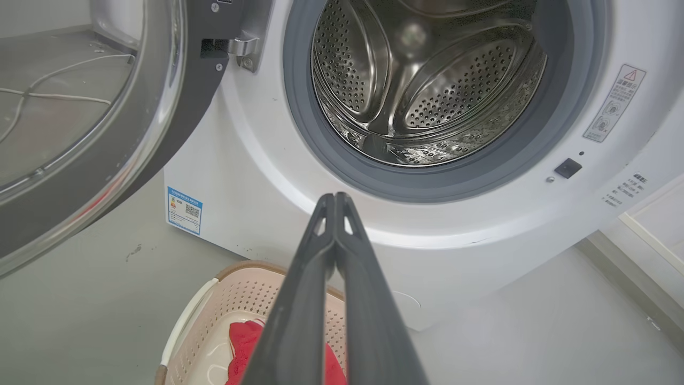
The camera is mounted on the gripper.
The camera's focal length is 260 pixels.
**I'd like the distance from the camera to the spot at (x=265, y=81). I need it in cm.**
33.8 cm.

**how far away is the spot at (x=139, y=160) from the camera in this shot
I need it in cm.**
17.8 cm.

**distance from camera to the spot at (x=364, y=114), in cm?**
74.0 cm.

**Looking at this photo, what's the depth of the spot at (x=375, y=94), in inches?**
27.6 in.

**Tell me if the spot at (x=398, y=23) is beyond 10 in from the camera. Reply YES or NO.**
YES.

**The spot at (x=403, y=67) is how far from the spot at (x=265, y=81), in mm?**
427 mm.

